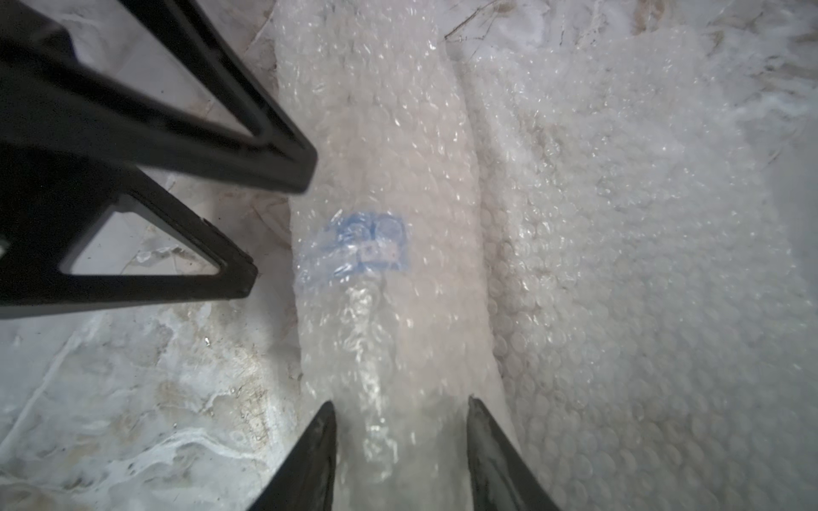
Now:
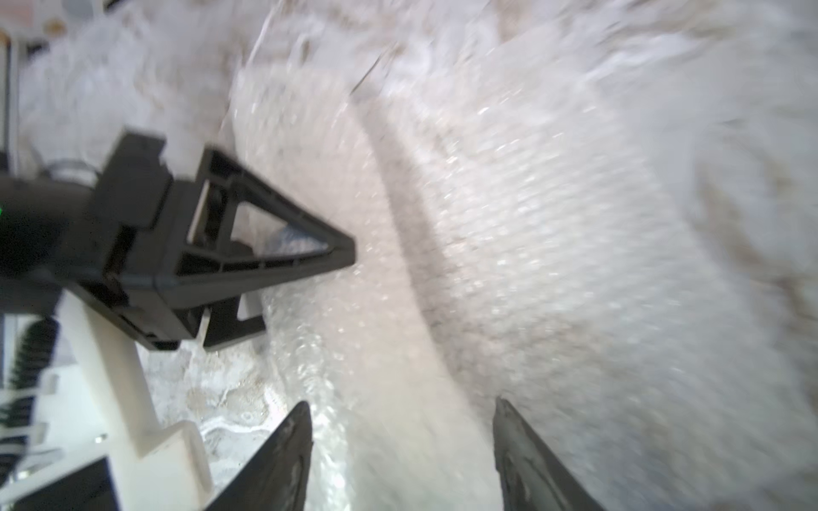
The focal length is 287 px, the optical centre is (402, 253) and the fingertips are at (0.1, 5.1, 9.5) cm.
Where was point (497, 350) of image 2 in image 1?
[573, 425]
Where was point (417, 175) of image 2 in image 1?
[501, 174]
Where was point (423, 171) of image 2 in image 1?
[509, 171]
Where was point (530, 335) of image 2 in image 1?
[615, 416]
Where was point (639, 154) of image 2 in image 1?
[779, 223]
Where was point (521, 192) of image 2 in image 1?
[630, 230]
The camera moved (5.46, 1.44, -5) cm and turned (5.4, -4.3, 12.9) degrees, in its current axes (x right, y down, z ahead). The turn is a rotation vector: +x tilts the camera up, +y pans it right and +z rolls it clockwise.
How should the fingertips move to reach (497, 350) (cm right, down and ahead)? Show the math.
Match in image 1: (573, 425)
Lens distortion: small
Without the rotation = (573, 425) rotated by (-5.4, 4.3, -12.9) degrees = (657, 424)
Shift in x = 657 - 497 = 160 px
Pixels from centre = 657 - 402 = 255 px
Depth = (focal length * move right - pixels from centre * move ahead) / shift = (287 * 5.46 - 255 * (-5)) / 160 = (1567.02 - (-1275)) / 160 = 2842.02 / 160 = 17.8 cm
Right of the camera ~ 5.9 cm
Down from the camera ~ 5.6 cm
Offset = (right, down, depth) - fingertips = (5.9, 5.6, 17.8) - (0.1, 5.1, 9.5) = (5.8, 0.5, 8.3) cm
Between the fingers? no
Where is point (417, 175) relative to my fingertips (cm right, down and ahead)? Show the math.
Match in image 1: (501, 174)
Lens distortion: small
Without the rotation = (501, 174) rotated by (-5.4, 4.3, -12.9) degrees = (505, 178)
Shift in x = 505 - 417 = 88 px
Pixels from centre = 505 - 402 = 103 px
Depth = (focal length * move right - pixels from centre * move ahead) / shift = (287 * 5.46 - 103 * (-5)) / 88 = (1567.02 - (-515)) / 88 = 2082.02 / 88 = 23.7 cm
Right of the camera ~ 1.2 cm
Down from the camera ~ -6.0 cm
Offset = (right, down, depth) - fingertips = (1.2, -6.0, 23.7) - (0.1, 5.1, 9.5) = (1.1, -11.1, 14.2) cm
Between the fingers? no
